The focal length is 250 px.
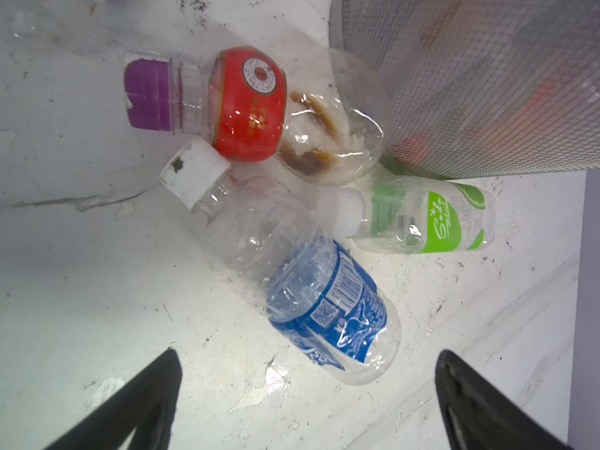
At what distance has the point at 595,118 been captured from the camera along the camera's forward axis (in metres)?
0.11

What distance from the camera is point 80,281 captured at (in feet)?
0.46

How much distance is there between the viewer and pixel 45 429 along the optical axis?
134 millimetres

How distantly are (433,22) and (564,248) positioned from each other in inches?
20.22

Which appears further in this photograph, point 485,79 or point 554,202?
point 554,202

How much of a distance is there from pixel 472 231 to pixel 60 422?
0.925 ft

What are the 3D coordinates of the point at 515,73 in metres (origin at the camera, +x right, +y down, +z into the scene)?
(0.104, -0.068, 0.116)

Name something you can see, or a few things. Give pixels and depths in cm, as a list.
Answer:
- blue-labelled bottle (323, 311): 13.3 cm

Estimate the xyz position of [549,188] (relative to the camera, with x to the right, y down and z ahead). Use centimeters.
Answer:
(41.0, -5.6, 39.6)

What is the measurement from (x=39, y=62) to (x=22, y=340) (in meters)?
0.13

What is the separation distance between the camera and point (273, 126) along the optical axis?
13.2 cm

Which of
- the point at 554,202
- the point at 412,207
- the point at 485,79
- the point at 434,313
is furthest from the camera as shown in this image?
the point at 554,202

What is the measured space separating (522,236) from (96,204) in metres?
0.49

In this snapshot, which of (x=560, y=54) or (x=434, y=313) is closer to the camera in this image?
(x=560, y=54)

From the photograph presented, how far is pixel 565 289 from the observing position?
430 millimetres

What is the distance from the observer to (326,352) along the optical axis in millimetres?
147

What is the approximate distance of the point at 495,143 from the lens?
0.15 m

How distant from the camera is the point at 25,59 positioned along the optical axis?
0.13 metres
